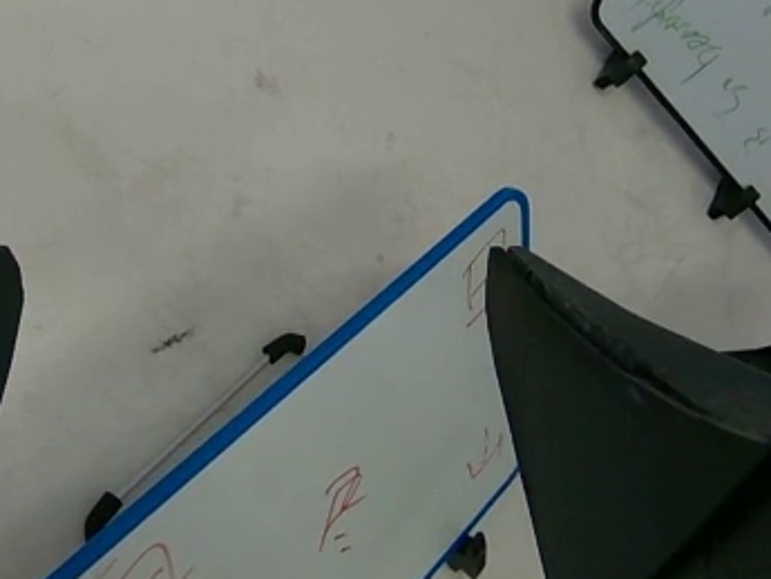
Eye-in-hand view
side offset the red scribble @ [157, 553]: left by 39 millimeters
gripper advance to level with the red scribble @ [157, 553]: 6 millimeters
